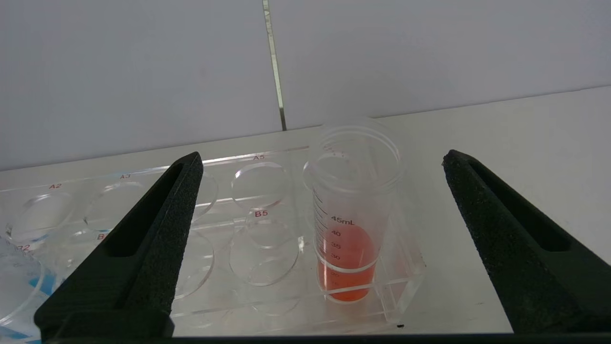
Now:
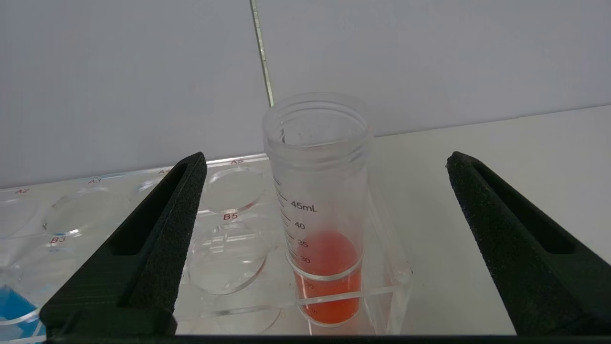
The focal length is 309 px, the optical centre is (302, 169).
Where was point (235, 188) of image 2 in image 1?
[261, 185]
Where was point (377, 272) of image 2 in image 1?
[395, 262]
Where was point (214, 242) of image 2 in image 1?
[249, 239]
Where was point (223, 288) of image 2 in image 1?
[263, 280]
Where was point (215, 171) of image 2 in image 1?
[239, 166]
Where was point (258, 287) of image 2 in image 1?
[294, 279]
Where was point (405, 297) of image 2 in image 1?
[419, 284]
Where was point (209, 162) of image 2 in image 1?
[231, 157]
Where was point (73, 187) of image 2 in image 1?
[103, 181]
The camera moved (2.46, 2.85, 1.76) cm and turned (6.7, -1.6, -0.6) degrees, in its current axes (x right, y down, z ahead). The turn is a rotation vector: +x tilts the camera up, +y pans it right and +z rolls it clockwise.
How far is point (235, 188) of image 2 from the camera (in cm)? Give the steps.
In image 1: (261, 185)
Lens distortion: small
With the camera's turn undone = (261, 185) rotated by (-6.7, 1.6, 0.6) degrees = (269, 221)
Shift in x = 269 − 235 = 34 px
Pixels from centre = 269 − 302 = -33 px
Depth = (focal length × move right − pixels from centre × move ahead) ÷ shift = (309 × 2.46 − (-33) × 1.76) ÷ 34 = (760.14 − (-58.08)) ÷ 34 = 818.22 ÷ 34 = 24.1 cm
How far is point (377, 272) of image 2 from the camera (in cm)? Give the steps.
In image 1: (395, 262)
Lens distortion: small
With the camera's turn undone = (395, 262) rotated by (-6.7, 1.6, 0.6) degrees = (408, 305)
Shift in y = 305 − 272 = 33 px
Pixels from centre = 305 − 169 = 136 px
Depth = (focal length × move down − pixels from centre × move ahead) ÷ shift = (309 × 2.85 − 136 × 1.76) ÷ 33 = (880.65 − 239.36) ÷ 33 = 641.29 ÷ 33 = 19.4 cm
